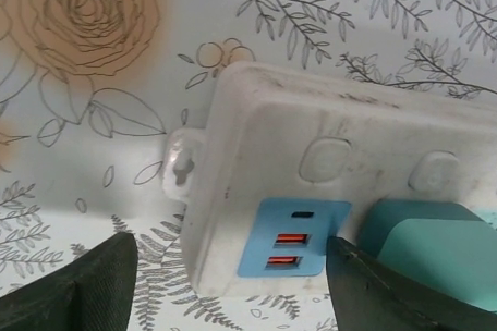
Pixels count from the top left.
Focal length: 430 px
Prompt: If the wrist camera were rolled a full turn about its viewing axis before the shot, which side of the teal cube-shaped plug at pixel (x=437, y=243) would the white plastic power strip at pixel (x=289, y=134) appear on, right or left?
a: right
b: left
Response: b: left

Prompt: If a scanner bar swept this photo starting at its right side, which would it pass over later, the white plastic power strip at pixel (x=289, y=134) or the teal cube-shaped plug at pixel (x=437, y=243)?
a: the teal cube-shaped plug
b: the white plastic power strip
Response: b: the white plastic power strip

